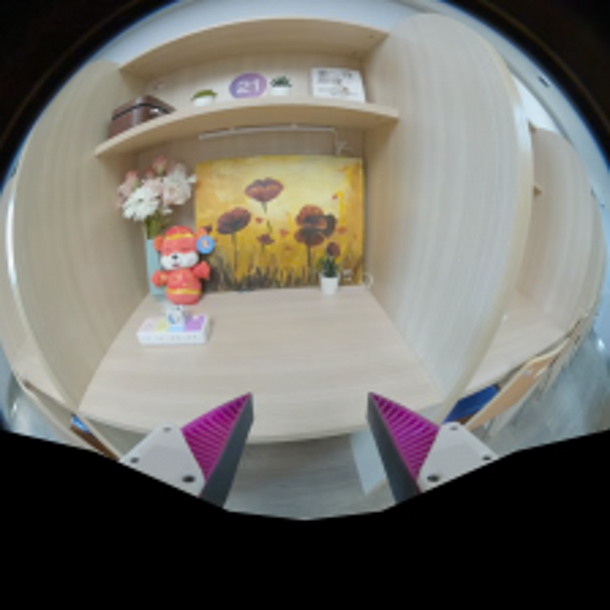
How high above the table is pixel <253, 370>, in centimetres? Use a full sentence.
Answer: Pixel <253, 370> is 0.0 cm above the table.
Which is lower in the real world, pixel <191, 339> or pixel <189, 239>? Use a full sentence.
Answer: Of pixel <191, 339> and pixel <189, 239>, pixel <191, 339> is lower.
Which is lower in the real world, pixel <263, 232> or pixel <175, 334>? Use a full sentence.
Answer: Of pixel <263, 232> and pixel <175, 334>, pixel <175, 334> is lower.
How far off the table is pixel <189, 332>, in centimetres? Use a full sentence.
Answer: Relative to the table, the height of pixel <189, 332> is 3.5 cm.
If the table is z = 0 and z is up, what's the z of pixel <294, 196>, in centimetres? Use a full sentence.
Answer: Relative to the table, the height of pixel <294, 196> is 26.9 cm.
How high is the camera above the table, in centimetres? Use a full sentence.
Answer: The lens's height over the table is 34.0 cm.
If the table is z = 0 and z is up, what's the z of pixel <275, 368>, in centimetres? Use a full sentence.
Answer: Pixel <275, 368> is 0.0 cm above the table.
